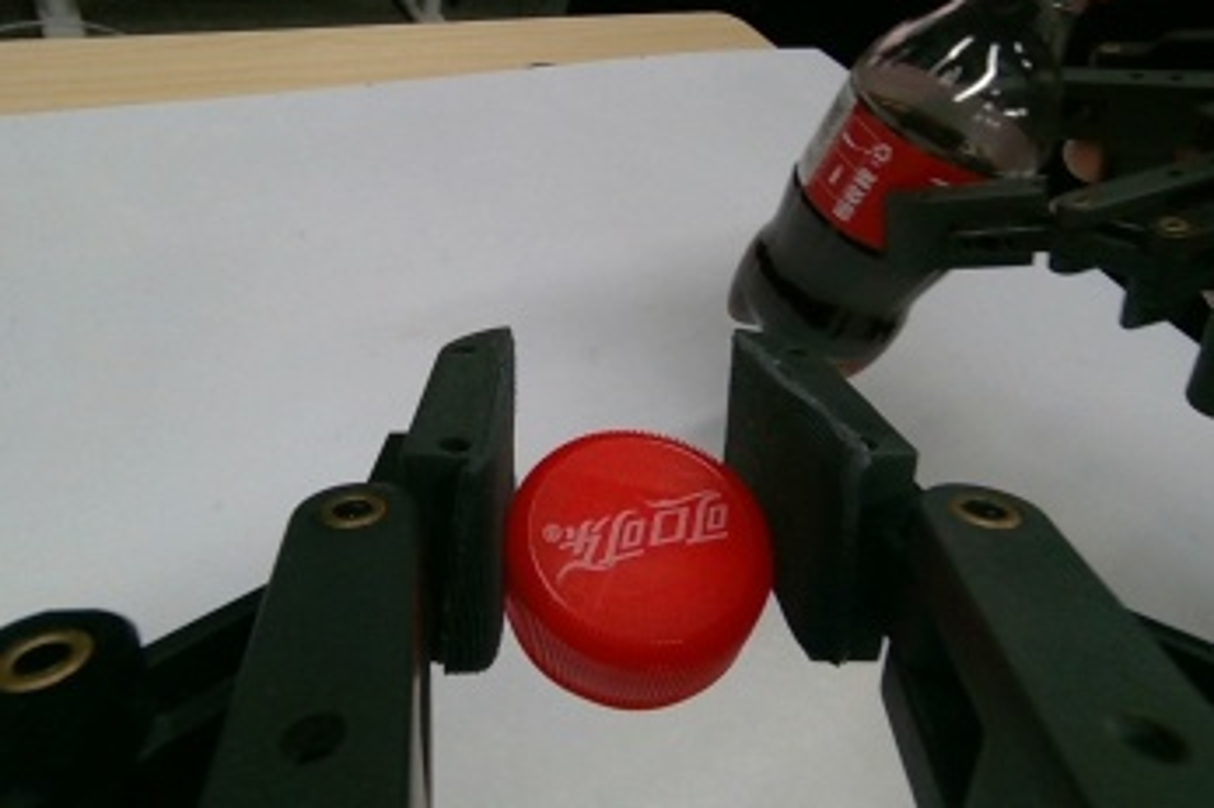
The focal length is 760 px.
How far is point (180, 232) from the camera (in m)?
0.312
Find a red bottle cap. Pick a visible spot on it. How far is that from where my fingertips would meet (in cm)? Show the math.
Where the fingertips would meet: pixel (639, 432), depth: about 11.2 cm
Red bottle cap: pixel (634, 561), depth: about 8.6 cm
Ahead = object depth - fingertip depth = 8.6 - 11.2 = -2.6 cm
Right of the fingertips: about -0.3 cm
Down from the fingertips: about 1.3 cm
Straight-line distance = sqrt(ahead^2 + right^2 + down^2) = sqrt((-2.6)^2 + (-0.3)^2 + 1.3^2) = 2.9 cm
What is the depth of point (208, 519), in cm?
24.0
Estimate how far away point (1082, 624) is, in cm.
5.8
